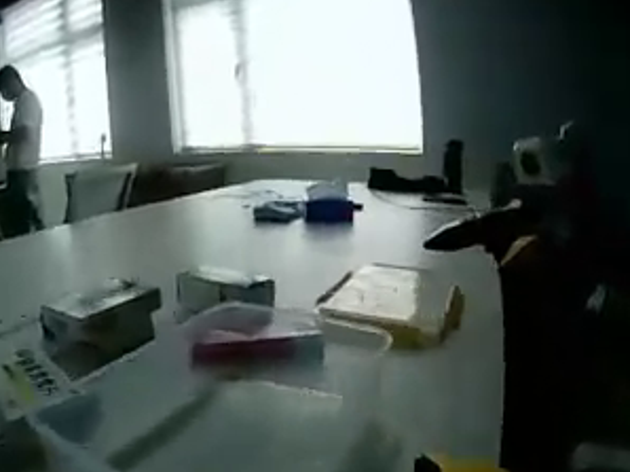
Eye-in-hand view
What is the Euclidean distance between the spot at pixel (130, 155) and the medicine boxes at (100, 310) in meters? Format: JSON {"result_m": 3.27}
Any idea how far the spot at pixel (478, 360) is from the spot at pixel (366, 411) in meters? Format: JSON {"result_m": 0.16}
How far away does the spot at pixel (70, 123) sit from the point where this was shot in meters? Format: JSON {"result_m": 3.59}
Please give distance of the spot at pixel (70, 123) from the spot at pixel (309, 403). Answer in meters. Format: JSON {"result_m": 4.07}
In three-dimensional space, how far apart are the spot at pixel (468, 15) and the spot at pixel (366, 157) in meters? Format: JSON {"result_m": 1.06}
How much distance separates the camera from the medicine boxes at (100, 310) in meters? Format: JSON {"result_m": 0.42}
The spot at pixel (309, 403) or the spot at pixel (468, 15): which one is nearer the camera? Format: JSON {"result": "spot at pixel (309, 403)"}
